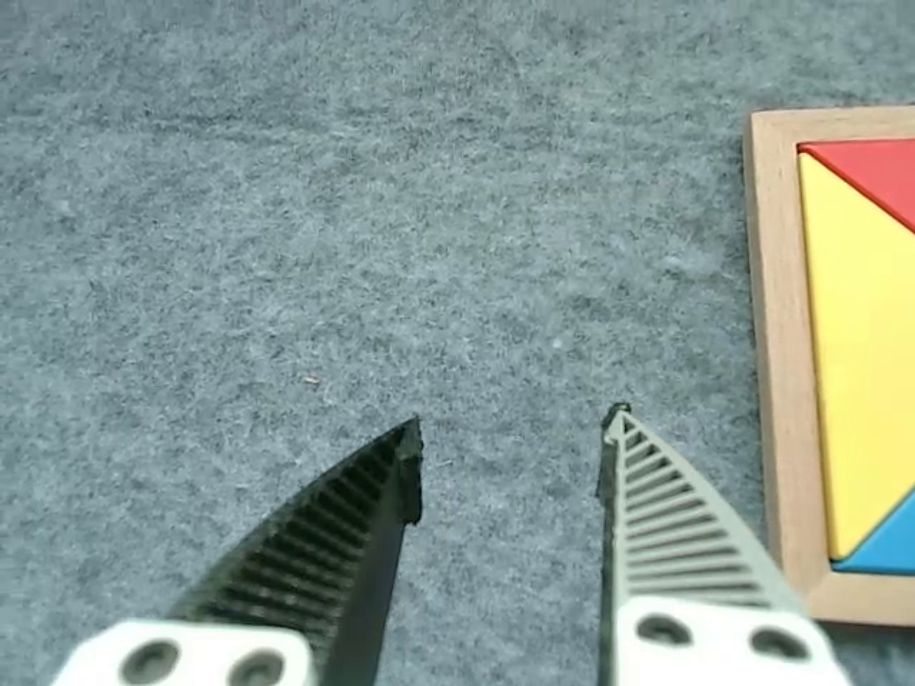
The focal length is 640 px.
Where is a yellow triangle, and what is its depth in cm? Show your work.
Location: (859, 249)
Edge pixels: (856, 190), (881, 520)
Apparent span = √((881 − 856)² + (520 − 190)²) = 331 px
Physical span ≈ 7.8 cm
Distance = focal length × physical span / apparent span = 640 × 7.8 / 331 = 15.1 cm
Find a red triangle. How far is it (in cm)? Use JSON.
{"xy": [878, 167], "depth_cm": 15.9}
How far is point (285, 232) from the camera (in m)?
0.192
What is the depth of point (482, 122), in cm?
19.0
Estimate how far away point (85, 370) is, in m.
0.191
